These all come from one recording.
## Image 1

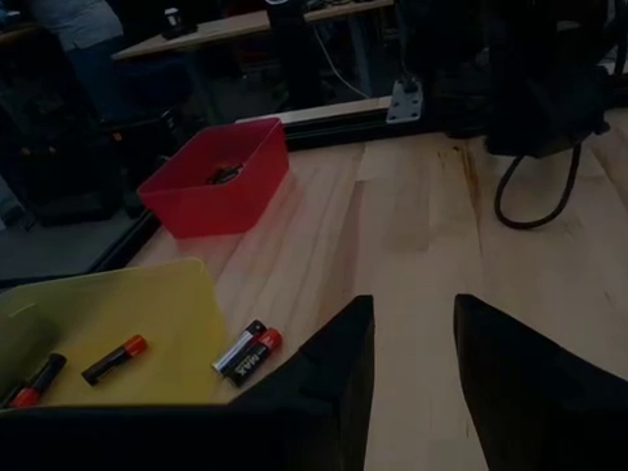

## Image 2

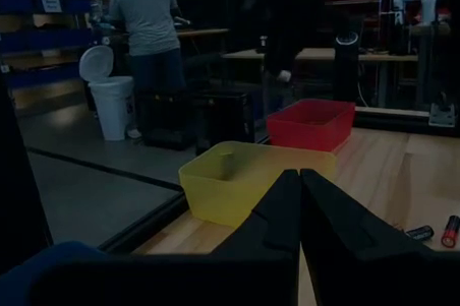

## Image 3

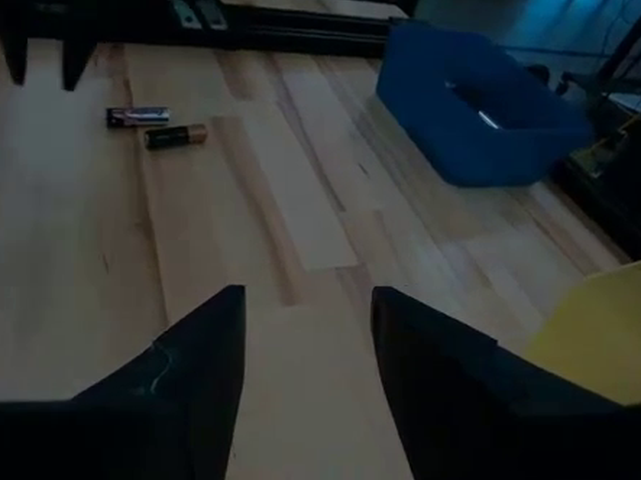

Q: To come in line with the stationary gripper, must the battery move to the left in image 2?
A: Yes
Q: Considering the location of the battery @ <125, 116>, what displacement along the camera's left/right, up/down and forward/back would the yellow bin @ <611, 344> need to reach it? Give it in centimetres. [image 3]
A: 34.3 to the left, 16.6 up, 5.4 forward
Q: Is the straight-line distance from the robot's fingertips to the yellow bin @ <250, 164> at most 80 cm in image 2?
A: Yes
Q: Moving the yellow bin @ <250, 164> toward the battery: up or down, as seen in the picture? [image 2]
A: down
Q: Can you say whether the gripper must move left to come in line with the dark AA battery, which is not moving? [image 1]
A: Yes
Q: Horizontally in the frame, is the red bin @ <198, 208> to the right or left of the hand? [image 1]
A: left
